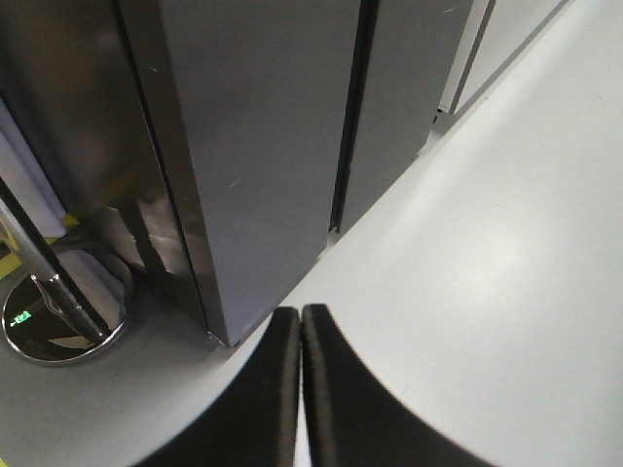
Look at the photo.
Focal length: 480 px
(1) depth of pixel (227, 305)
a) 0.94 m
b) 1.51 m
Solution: a
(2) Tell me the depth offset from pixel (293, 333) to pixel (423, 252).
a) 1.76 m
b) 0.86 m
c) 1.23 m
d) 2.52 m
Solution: c
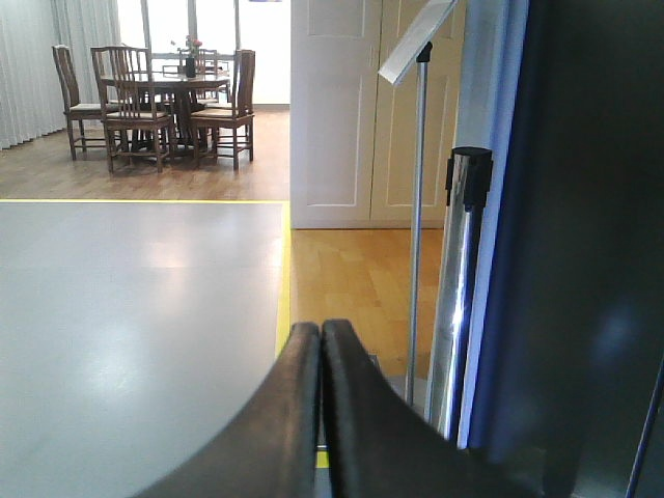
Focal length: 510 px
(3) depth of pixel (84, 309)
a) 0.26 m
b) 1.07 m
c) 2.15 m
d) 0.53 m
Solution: c
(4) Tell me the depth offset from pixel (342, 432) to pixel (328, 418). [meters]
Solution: 0.02 m
